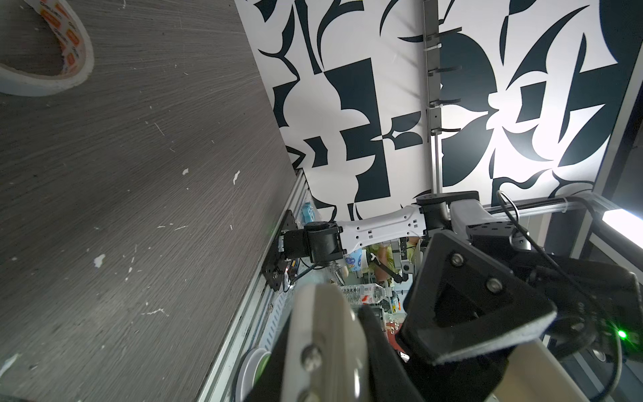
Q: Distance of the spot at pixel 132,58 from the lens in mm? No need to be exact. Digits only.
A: 263
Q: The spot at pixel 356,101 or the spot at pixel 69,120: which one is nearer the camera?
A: spot at pixel 69,120
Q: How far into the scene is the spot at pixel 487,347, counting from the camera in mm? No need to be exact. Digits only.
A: 101
